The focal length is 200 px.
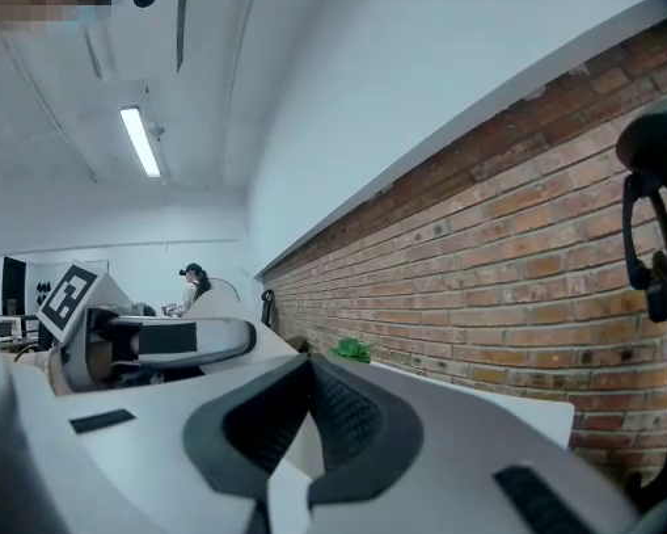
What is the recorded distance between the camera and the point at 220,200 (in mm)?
3211

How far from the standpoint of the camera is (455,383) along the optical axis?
1.961ft

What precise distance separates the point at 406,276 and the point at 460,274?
0.728ft

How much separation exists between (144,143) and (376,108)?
2.58m

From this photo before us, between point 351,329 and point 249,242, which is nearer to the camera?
point 351,329

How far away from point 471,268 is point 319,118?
3.541ft

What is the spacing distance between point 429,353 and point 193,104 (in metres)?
3.03

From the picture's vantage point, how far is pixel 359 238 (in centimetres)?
101.9

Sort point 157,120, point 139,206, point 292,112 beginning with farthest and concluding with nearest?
1. point 139,206
2. point 157,120
3. point 292,112

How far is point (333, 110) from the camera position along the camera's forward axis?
853 mm

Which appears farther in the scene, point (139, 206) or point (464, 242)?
point (139, 206)

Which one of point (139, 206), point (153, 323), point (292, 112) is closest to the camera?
point (153, 323)

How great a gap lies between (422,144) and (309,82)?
3.544 feet

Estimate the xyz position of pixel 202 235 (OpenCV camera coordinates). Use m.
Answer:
(-2.259, -0.534, 2.960)

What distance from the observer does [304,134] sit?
3.760 ft

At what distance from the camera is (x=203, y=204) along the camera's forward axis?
3.04m

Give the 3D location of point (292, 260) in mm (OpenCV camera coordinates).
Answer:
(-394, -63, 1893)

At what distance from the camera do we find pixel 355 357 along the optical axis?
519 mm

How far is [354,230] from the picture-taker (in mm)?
1048

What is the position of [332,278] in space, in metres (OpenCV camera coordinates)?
(-0.007, 0.077, 1.281)

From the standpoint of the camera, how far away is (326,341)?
1392mm

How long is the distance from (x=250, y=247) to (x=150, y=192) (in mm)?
2218
